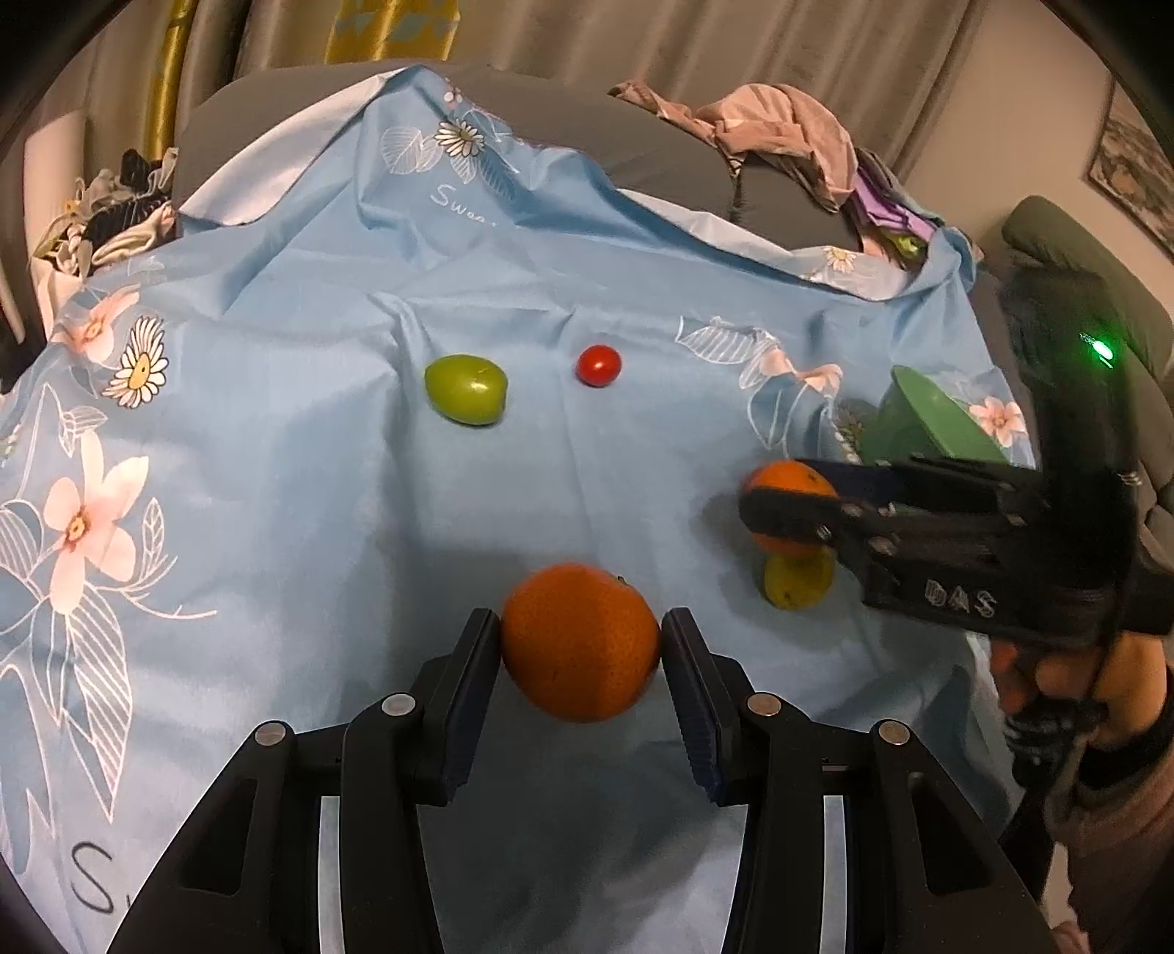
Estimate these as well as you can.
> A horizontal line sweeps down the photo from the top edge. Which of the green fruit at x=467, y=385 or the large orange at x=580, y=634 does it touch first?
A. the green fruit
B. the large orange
A
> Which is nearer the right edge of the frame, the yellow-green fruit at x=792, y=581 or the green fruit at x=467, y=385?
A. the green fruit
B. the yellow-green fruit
B
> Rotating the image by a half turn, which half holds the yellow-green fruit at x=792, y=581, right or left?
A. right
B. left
B
